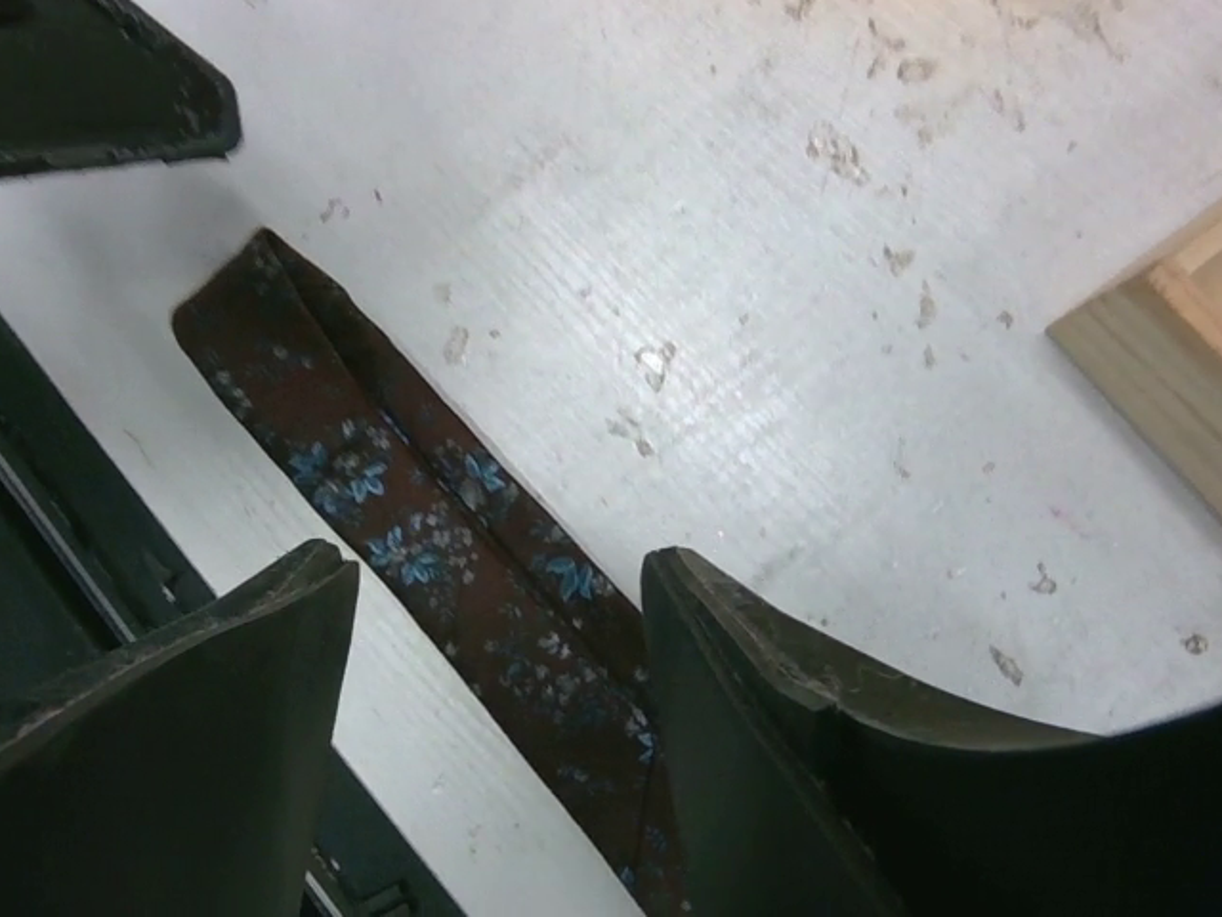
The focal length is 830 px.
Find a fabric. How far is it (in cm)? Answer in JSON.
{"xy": [497, 583], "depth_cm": 23.4}
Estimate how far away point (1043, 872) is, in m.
0.044
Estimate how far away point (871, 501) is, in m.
0.226
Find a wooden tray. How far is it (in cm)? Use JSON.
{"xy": [1200, 342], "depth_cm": 17.3}
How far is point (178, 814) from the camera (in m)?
0.074
